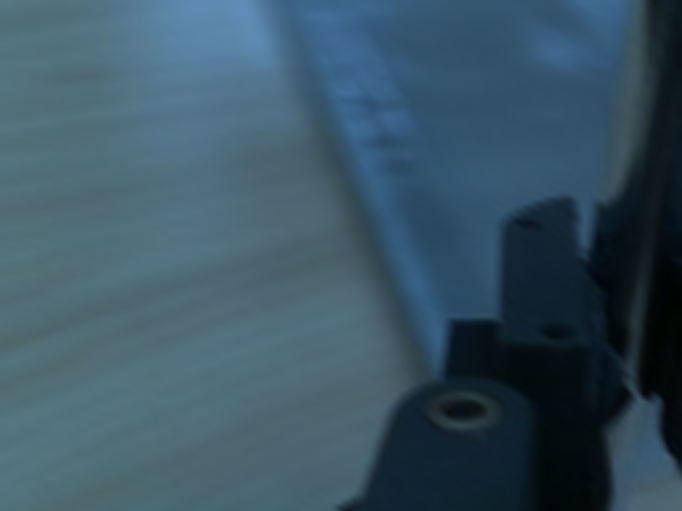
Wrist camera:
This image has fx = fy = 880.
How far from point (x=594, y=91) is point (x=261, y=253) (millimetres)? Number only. 124
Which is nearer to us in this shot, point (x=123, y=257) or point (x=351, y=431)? point (x=351, y=431)
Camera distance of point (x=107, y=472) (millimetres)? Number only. 177
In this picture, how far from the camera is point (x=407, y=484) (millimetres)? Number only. 66
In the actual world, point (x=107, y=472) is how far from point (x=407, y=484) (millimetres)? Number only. 123
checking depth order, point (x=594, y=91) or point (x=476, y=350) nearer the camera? point (x=476, y=350)
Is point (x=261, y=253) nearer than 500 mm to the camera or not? Yes
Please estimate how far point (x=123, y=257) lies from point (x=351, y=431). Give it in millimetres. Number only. 76
